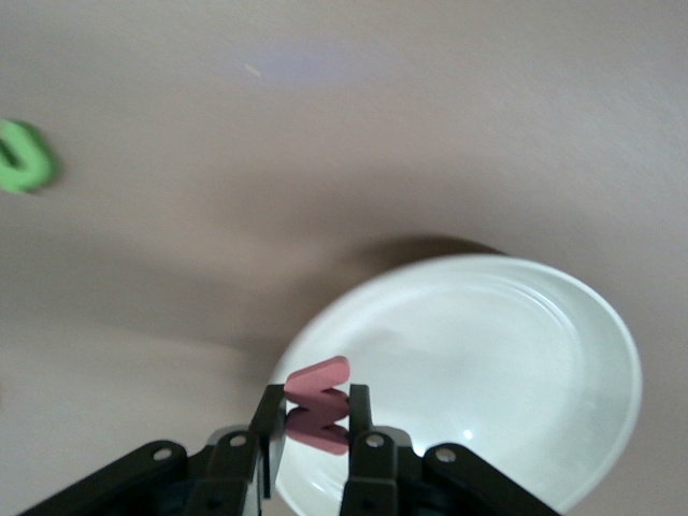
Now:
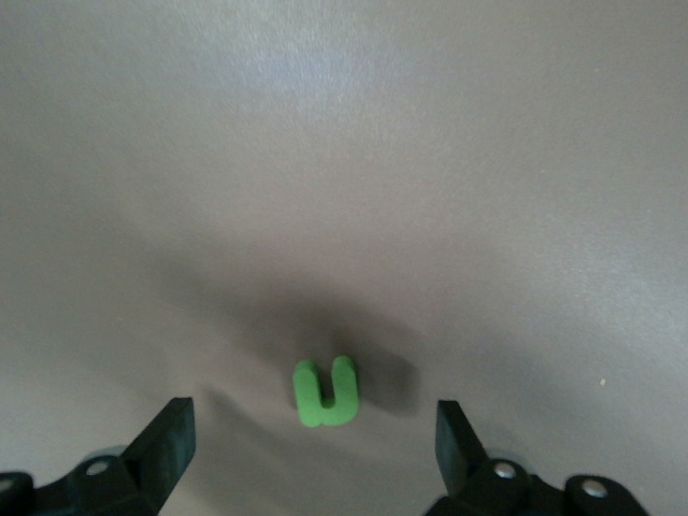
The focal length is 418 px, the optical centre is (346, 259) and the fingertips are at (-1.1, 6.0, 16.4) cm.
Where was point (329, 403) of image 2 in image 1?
[19, 166]
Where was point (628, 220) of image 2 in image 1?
out of view
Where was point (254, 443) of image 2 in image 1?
out of view
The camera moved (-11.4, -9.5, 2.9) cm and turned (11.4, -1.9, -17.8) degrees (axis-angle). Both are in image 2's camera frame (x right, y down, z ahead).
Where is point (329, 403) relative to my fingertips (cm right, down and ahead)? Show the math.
Match in image 1: (19, 166)
Lens distortion: small
With the camera's turn undone = (19, 166) rotated by (-11.4, 1.9, 17.8) degrees = (83, 164)
Disparity in x = 83 - 329 = -246 px
Pixels from centre = 83 - 346 = -263 px
Depth = (focal length * move right - pixels from centre * move ahead) / disparity = (418 * (-11.4) - (-263) * 2.9) / (-246) = (-4765.2 - (-762.7)) / (-246) = -4002.5 / (-246) = 16.3 cm
Right of the camera = (x - centre x) * depth / focal length = (329 - 346) * 16.3 / 418 = -0.7 cm
Down from the camera = (y - centre y) * depth / focal length = (403 - 259) * 16.3 / 418 = 5.6 cm
From the fingertips = (right, down, depth) - fingertips = (-0.7, 5.6, 16.3) - (-1.1, 6.0, 16.4) = (0.4, -0.4, -0.1) cm
Between the fingers? yes
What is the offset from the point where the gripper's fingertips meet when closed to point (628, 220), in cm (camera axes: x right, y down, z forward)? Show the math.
Match in image 1: out of view, so can't triangulate
Estimated depth ≈ 14.7 cm
Right of the camera = (x - centre x) * depth / focal length = (628 - 346) * 14.7 / 418 = 9.9 cm
Down from the camera = (y - centre y) * depth / focal length = (220 - 259) * 14.7 / 418 = -1.4 cm
From the fingertips = (right, down, depth) - fingertips = (9.9, -1.4, 14.7) - (-1.1, 6.0, 16.4) = (11.0, -7.4, -1.7) cm
Between the fingers? no
